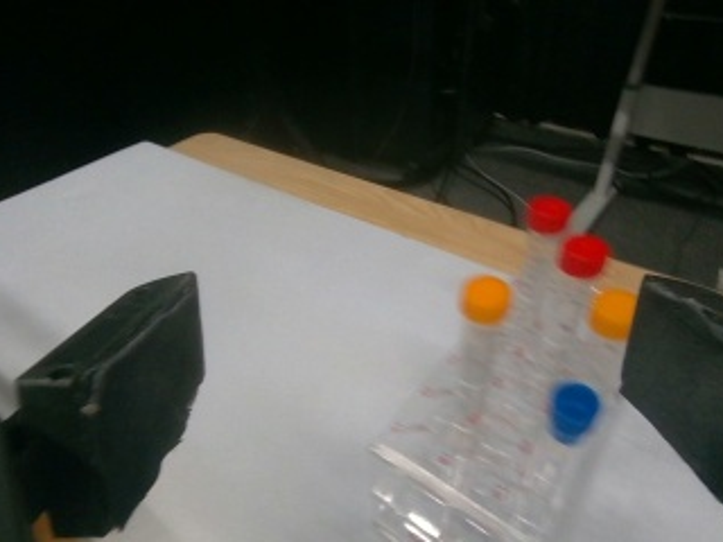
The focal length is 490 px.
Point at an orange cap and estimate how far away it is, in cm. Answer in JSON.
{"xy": [484, 303], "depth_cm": 20.2}
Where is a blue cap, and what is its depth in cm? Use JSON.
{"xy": [575, 400], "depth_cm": 16.8}
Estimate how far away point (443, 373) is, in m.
0.24
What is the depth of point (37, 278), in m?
0.42
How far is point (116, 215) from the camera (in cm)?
49.9
